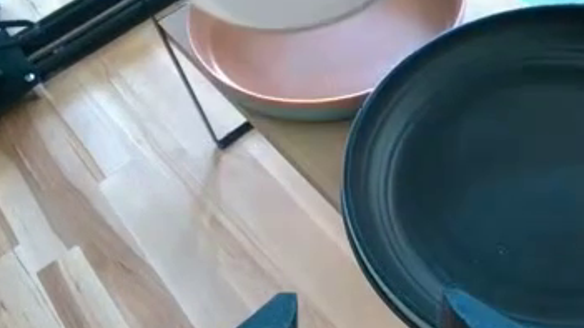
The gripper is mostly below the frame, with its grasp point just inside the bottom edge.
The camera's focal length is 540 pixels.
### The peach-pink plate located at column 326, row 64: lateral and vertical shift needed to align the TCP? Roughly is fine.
0 inches to the left, 1 inch up

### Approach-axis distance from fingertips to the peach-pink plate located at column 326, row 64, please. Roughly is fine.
11 inches

